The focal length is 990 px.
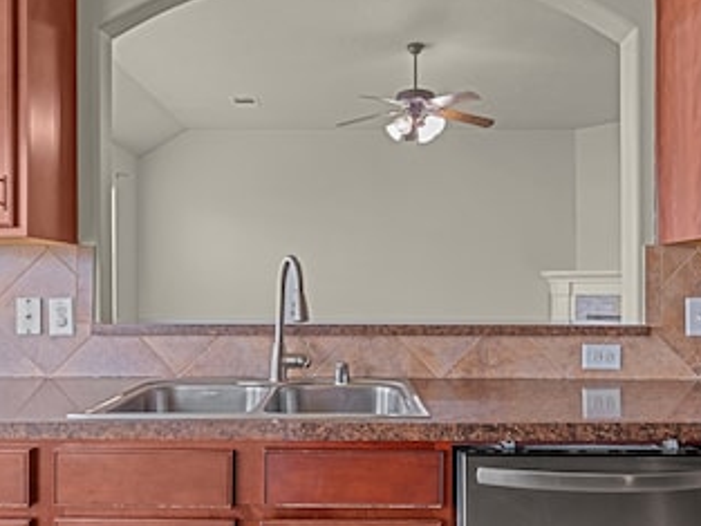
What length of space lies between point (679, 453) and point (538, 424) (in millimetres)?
299

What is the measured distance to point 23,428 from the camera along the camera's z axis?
2.09 m

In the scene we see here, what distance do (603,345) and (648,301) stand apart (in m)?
0.19

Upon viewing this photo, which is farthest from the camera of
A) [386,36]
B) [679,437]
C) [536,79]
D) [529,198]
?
[529,198]

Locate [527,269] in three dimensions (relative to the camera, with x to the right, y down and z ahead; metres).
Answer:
(1.64, 0.07, 9.15)

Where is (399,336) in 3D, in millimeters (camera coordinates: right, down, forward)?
(147, 221, 2935)

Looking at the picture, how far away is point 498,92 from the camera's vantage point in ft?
25.0

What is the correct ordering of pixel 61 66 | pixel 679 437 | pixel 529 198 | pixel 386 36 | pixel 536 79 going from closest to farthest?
pixel 679 437, pixel 61 66, pixel 386 36, pixel 536 79, pixel 529 198

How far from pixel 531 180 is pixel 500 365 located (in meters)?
6.41

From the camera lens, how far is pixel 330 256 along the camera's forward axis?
9221 mm

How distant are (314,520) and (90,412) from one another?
551 millimetres

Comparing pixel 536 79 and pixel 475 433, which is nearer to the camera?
pixel 475 433

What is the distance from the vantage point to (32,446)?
2099 millimetres

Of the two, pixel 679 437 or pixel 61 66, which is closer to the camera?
pixel 679 437

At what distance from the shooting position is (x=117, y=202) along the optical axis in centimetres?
887

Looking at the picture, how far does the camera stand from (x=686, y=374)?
291cm

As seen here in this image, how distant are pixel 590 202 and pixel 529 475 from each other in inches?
290

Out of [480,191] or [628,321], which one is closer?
[628,321]

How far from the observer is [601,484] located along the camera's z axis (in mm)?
1988

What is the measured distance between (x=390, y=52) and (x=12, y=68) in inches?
162

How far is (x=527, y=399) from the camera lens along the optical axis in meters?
2.45

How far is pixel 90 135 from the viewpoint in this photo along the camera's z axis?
2960 millimetres

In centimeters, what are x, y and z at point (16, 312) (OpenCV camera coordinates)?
(-99, 15, 293)
